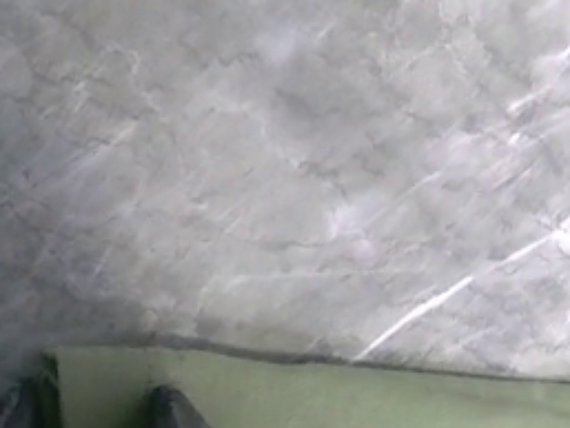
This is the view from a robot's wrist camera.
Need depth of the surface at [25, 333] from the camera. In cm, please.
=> 13.8 cm
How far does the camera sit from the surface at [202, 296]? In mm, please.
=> 153 mm
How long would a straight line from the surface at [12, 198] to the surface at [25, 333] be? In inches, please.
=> 1.0 in
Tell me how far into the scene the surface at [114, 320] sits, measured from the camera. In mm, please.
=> 146 mm
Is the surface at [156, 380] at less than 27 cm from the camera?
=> Yes
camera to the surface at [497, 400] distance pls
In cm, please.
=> 20.4 cm
